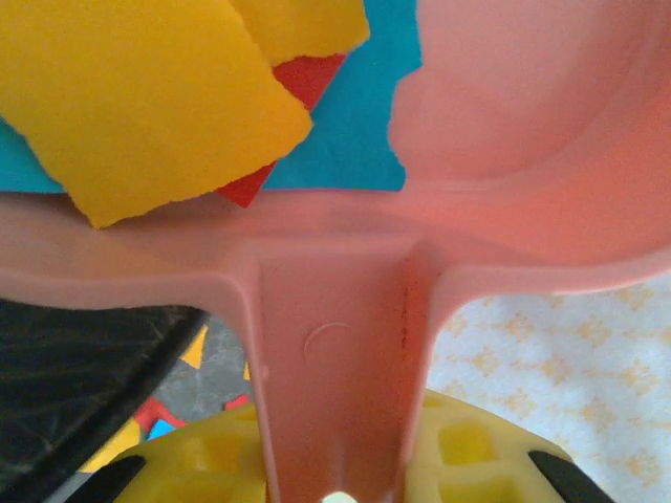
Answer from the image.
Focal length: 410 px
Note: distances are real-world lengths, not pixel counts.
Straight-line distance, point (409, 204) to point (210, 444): 54mm.
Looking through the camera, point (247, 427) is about 72mm away.
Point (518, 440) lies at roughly 64mm from the camera.
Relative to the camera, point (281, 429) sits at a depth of 67mm.
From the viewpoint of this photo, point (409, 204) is 75mm away.
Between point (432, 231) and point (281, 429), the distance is 40mm.
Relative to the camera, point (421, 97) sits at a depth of 75mm.
